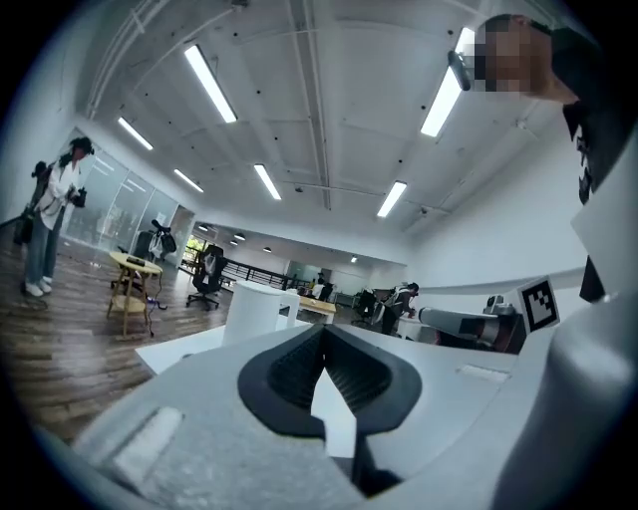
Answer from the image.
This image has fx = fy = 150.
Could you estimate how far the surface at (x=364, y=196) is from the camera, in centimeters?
~350.7 cm
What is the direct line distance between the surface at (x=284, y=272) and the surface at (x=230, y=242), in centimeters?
~248.4 cm
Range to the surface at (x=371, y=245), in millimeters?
~4244 mm
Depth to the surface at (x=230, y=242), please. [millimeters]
~5295 mm
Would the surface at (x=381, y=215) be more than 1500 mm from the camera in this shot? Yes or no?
Yes
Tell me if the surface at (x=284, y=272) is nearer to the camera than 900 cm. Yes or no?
Yes
